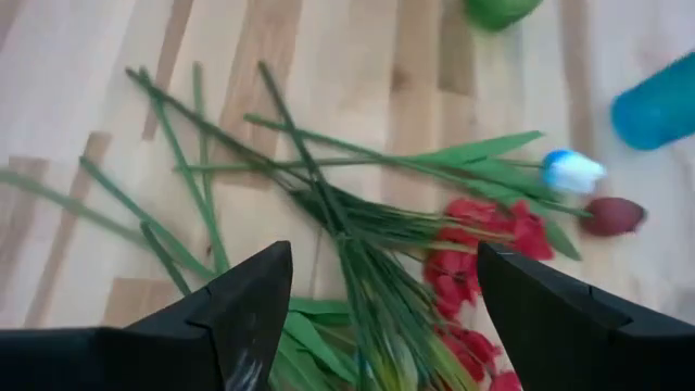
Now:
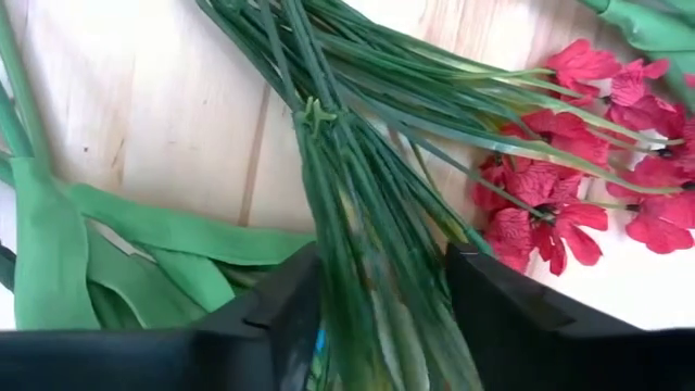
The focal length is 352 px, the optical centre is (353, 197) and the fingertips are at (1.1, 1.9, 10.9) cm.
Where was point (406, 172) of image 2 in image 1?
[387, 262]
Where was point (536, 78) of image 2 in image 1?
[442, 215]
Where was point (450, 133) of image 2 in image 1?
[404, 243]
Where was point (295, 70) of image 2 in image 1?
[334, 221]
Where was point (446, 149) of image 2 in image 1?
[406, 252]
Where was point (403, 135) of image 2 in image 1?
[383, 246]
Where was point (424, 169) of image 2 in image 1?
[398, 262]
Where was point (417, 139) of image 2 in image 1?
[393, 248]
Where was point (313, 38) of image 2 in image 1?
[341, 209]
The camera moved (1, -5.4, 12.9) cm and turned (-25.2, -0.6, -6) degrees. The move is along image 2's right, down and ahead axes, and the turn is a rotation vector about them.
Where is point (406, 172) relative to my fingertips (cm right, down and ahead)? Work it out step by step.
Match in image 1: (387, 262)
Lens distortion: small
Without the rotation = (387, 262) rotated by (25.2, 0.6, 6) degrees = (393, 108)
Disparity in y = 108 - 172 = -64 px
Pixels from centre = 108 - 197 = -89 px
Depth = (focal length × move down - pixels from centre × move ahead) / disparity = (352 × (-5.4) - (-89) × 12.9) / (-64) = (-1900.8 - (-1148.1)) / (-64) = -752.7 / (-64) = 11.8 cm
Right of the camera = (x - centre x) × depth / focal length = (406 - 353) × 11.8 / 352 = 1.8 cm
Down from the camera = (y - centre y) × depth / focal length = (172 - 197) × 11.8 / 352 = -0.8 cm
From the fingertips = (right, down, depth) - fingertips = (1.8, -0.8, 11.8) - (1.1, 1.9, 10.9) = (0.7, -2.7, 0.9) cm
Would closing now pinch that exact spot? no
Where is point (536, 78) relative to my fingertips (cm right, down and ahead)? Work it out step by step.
Match in image 1: (442, 215)
Lens distortion: small
Without the rotation = (442, 215) rotated by (25.2, 0.6, 6) degrees = (459, 64)
Disparity in x = 459 - 536 = -77 px
Pixels from centre = 459 - 353 = 106 px
Depth = (focal length × move right - pixels from centre × move ahead) / disparity = (352 × 1 - 106 × 12.9) / (-77) = (352 - 1367.4) / (-77) = -1015.4 / (-77) = 13.2 cm
Right of the camera = (x - centre x) × depth / focal length = (536 - 353) × 13.2 / 352 = 6.9 cm
Down from the camera = (y - centre y) × depth / focal length = (78 - 197) × 13.2 / 352 = -4.5 cm
From the fingertips = (right, down, depth) - fingertips = (6.9, -4.5, 13.2) - (1.1, 1.9, 10.9) = (5.8, -6.4, 2.3) cm
Would closing now pinch that exact spot? no
